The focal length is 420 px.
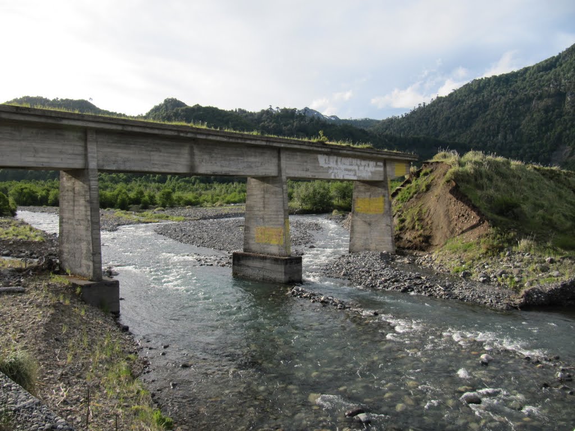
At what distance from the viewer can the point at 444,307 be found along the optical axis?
631 inches

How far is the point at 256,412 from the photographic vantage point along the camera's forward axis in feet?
28.0

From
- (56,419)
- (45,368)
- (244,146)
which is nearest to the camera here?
(56,419)

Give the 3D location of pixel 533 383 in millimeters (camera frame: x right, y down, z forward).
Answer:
(5821, 3976, 9828)

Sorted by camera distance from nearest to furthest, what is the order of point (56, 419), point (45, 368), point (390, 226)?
point (56, 419)
point (45, 368)
point (390, 226)

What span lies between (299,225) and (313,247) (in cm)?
1576

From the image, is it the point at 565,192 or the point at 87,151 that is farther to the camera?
the point at 565,192

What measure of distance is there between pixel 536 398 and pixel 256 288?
41.2 ft

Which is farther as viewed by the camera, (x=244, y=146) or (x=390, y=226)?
(x=390, y=226)

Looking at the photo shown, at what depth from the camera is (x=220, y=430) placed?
25.5 ft

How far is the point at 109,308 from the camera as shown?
47.8 feet

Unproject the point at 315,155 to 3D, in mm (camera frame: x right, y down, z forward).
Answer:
(1604, -3483, 23984)

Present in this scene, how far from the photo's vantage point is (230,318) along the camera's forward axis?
1488 cm

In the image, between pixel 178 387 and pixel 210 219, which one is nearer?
pixel 178 387

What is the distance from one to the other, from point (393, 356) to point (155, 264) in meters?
17.7

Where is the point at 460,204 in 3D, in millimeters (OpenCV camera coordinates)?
(11023, -697, 26453)

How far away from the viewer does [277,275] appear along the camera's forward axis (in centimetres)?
2056

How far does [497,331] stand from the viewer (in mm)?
13258

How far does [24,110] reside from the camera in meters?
13.1

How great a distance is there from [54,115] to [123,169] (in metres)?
3.08

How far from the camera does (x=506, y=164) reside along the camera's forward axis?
32.2 meters

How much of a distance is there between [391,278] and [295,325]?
7826 millimetres

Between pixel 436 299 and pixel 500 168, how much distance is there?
18417mm
